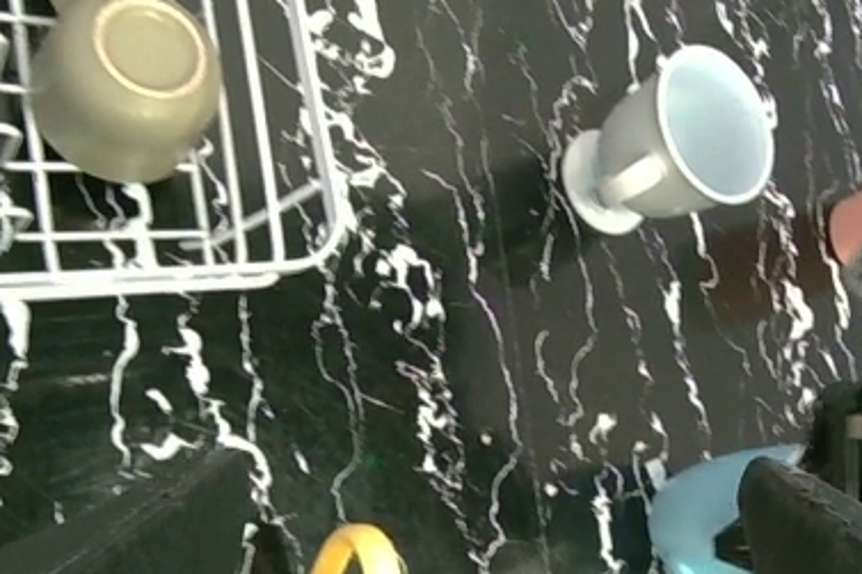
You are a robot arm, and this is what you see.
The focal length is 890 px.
> Say right or left: which way should the tan cup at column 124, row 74 move to be centred horizontally in this photo?
right
> In comparison with the pale mug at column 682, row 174, is the tan cup positioned left or right in the photo?
left
> Fingers open to 4.3 cm. Is the pale mug too wide for them?
yes
